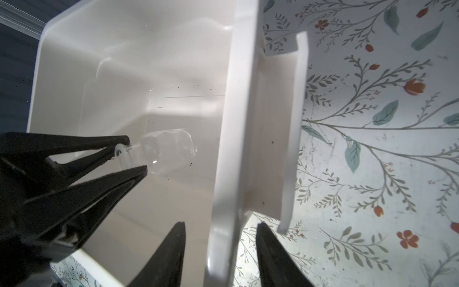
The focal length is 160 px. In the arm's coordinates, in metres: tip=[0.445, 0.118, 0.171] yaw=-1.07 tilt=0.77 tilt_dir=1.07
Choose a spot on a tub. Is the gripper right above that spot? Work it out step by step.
Tub: pixel (238, 99)
Where the gripper would land: (219, 231)
Gap right in the picture ≈ 0.019 m
Gap up in the picture ≈ 0.067 m
Picture right, in the arm's axes = (cos(yaw), sin(yaw)) = (cos(-1.07), sin(-1.07)) = (0.480, -0.877)
Picture up, in the arm's axes = (-sin(yaw), cos(yaw)) = (0.877, 0.480)
Move = gap right × picture right + gap up × picture up = 0.019 × (0.480, -0.877) + 0.067 × (0.877, 0.480) = (0.068, 0.015) m
New position = tip + move = (0.445, 0.118) + (0.068, 0.015) = (0.513, 0.133) m
Distance to move = √(0.068² + 0.015²) = 0.070 m
Lined up (within 0.02 m)? 0.070 ≥ 0.02, so no
